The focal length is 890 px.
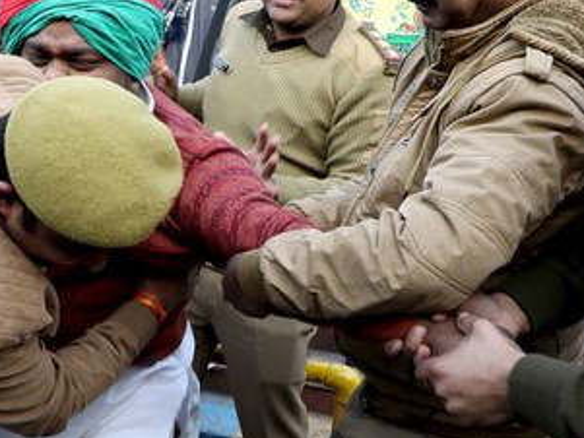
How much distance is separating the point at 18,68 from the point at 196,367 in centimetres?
170

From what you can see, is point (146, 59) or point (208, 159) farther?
point (146, 59)

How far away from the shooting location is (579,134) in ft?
5.39

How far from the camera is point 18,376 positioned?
166cm

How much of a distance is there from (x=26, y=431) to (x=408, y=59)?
125 cm

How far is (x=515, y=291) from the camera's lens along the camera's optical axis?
5.80ft

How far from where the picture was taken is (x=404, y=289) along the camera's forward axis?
1.53 m

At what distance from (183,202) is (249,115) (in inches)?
51.3

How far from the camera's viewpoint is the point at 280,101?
3031mm

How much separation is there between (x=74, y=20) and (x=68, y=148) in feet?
2.66

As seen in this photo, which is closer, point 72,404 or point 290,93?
point 72,404

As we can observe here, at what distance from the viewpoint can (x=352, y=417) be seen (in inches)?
84.1

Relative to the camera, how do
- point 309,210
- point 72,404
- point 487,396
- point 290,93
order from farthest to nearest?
point 290,93 > point 309,210 > point 72,404 > point 487,396

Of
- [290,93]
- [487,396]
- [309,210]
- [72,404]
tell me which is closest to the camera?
[487,396]

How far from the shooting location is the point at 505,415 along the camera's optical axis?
1477 millimetres

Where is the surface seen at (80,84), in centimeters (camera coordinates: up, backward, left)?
(23, -149, 36)

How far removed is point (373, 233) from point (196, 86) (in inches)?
79.1

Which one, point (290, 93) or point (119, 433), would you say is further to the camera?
point (290, 93)

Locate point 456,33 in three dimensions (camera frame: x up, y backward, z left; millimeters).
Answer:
(370, -1801, -326)

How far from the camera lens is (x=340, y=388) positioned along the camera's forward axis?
137 inches

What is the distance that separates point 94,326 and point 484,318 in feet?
2.80

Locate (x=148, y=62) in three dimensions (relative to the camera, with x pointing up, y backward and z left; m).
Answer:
(0.40, -2.25, 0.37)

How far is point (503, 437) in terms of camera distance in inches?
77.4
